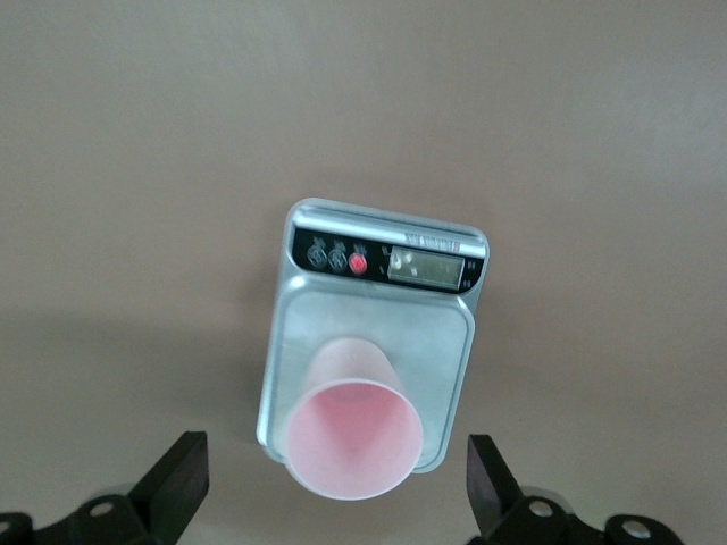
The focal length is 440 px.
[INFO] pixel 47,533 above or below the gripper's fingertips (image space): below
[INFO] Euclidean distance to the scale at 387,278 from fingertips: 0.17 meters
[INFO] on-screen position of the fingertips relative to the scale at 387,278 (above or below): below
